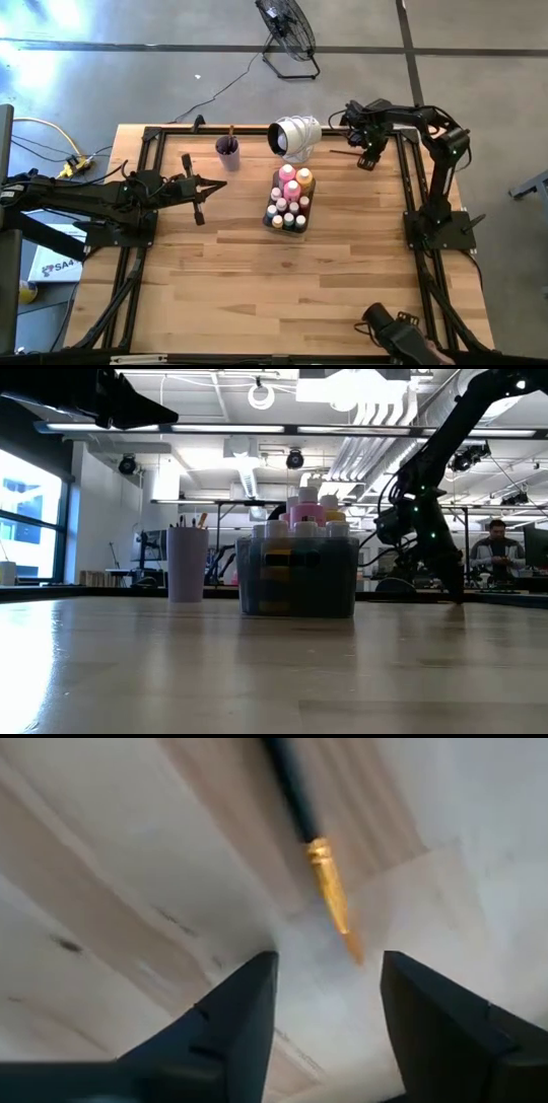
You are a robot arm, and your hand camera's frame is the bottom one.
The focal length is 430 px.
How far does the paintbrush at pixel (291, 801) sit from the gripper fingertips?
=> ~46mm
